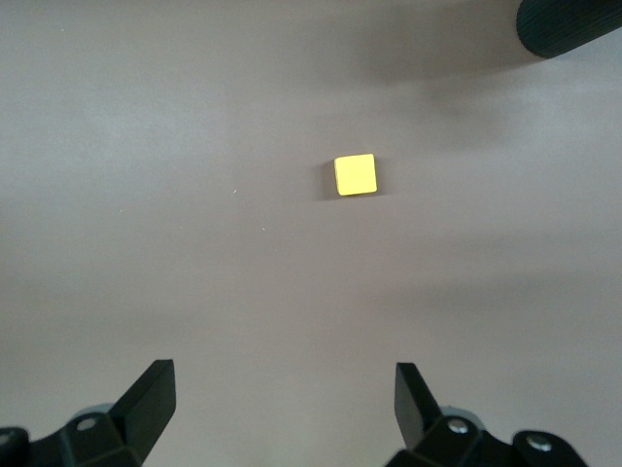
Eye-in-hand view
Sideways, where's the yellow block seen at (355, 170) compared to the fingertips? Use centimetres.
right: 6.8 cm
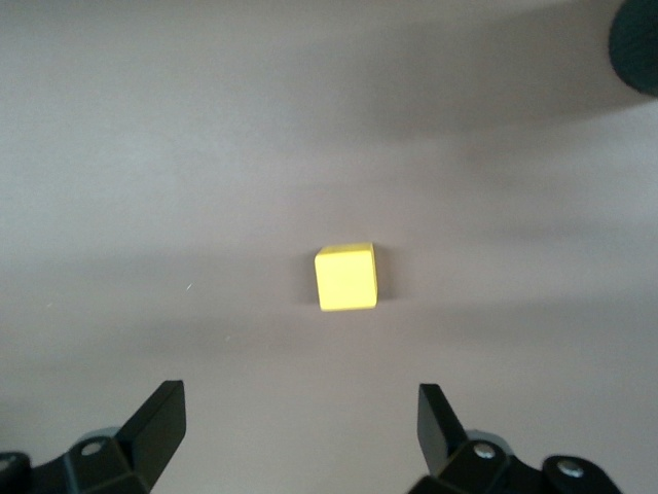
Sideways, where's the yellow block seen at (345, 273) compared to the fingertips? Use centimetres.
right: 2.5 cm
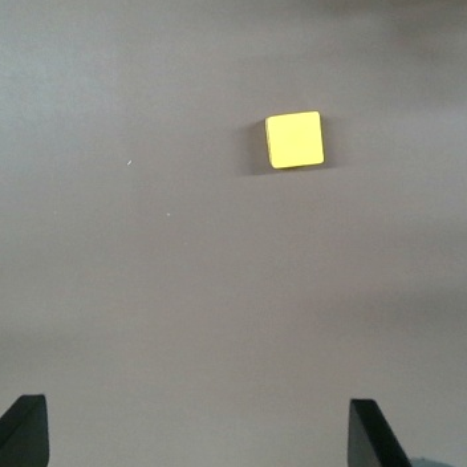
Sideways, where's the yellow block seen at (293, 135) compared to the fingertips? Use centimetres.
right: 6.8 cm
